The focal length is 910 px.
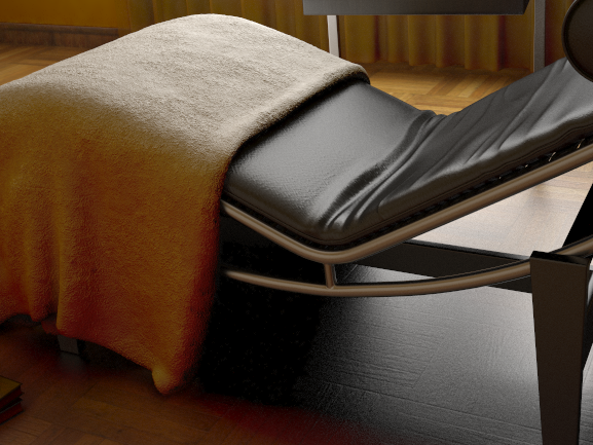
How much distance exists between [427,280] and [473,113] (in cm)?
45

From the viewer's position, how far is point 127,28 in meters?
3.70

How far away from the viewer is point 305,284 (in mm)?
1441

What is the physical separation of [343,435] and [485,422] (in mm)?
222

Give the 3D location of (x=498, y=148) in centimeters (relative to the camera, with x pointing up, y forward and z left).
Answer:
(10, 123, -28)

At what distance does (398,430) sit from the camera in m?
1.45

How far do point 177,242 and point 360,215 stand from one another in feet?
1.00

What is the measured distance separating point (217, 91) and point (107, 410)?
0.57 metres

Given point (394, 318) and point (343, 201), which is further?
point (394, 318)

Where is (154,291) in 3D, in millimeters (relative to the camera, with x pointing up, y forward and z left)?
(-113, 1539, 236)

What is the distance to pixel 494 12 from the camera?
1.91m

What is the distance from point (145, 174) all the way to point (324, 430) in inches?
19.5

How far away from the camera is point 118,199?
1.51 metres

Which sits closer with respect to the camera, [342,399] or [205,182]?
[205,182]

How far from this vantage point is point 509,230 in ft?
6.68

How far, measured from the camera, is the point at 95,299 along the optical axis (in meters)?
1.60

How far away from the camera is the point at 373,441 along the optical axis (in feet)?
4.70

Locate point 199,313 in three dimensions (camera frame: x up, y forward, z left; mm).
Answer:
(-147, 1502, 156)

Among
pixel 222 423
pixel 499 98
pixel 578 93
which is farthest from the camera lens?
pixel 499 98

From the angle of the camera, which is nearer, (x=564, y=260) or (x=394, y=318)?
(x=564, y=260)

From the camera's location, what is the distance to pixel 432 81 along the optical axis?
3105 mm

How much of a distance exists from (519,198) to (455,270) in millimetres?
617

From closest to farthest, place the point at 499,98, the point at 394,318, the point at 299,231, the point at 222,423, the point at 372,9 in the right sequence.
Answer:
the point at 299,231 → the point at 222,423 → the point at 499,98 → the point at 394,318 → the point at 372,9
